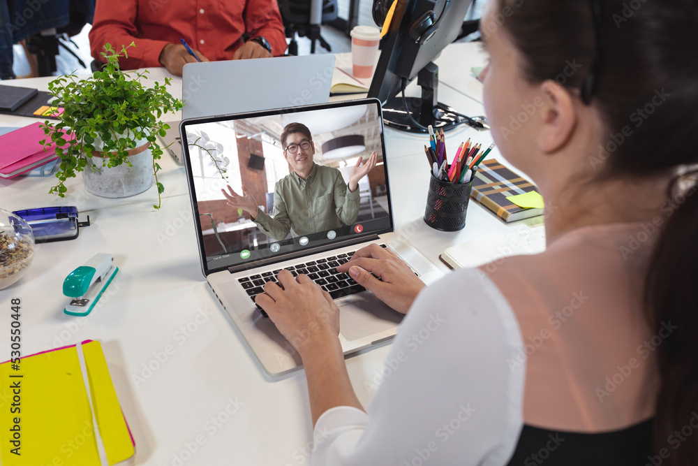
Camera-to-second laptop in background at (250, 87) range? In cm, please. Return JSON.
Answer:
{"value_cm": 132.9}
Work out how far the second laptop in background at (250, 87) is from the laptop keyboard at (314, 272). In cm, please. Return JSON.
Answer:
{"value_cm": 38.7}
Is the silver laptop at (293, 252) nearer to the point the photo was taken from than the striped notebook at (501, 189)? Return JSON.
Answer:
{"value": true}
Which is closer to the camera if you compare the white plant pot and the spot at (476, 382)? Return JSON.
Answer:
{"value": "spot at (476, 382)"}
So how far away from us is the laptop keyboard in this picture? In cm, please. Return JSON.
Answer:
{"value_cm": 117.1}
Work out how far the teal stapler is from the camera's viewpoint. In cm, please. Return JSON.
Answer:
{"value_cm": 108.4}
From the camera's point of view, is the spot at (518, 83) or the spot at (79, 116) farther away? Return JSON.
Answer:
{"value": "spot at (79, 116)"}
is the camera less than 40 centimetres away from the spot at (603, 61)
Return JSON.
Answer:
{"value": false}
